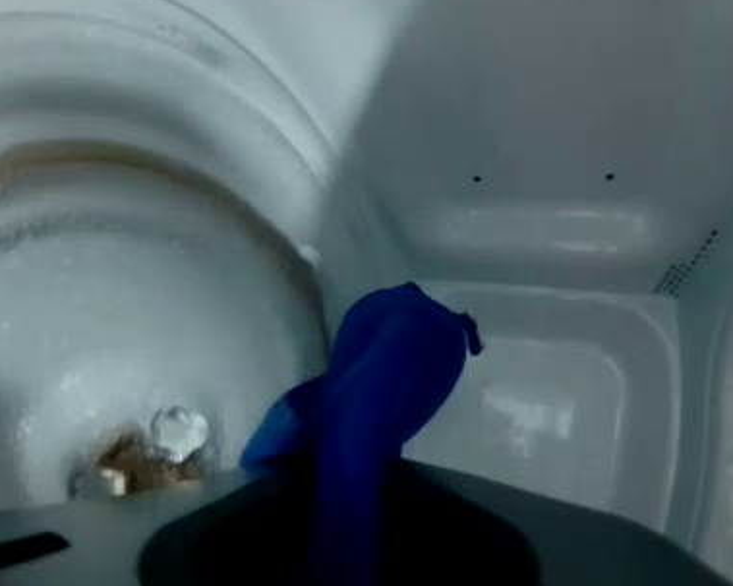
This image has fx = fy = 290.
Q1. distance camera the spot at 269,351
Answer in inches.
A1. 3.8

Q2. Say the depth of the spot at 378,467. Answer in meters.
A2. 0.093

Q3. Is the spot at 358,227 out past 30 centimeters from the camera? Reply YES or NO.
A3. NO

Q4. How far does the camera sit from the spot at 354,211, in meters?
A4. 0.134

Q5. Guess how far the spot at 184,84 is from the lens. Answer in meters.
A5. 0.061

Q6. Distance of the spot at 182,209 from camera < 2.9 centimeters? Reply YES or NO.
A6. NO

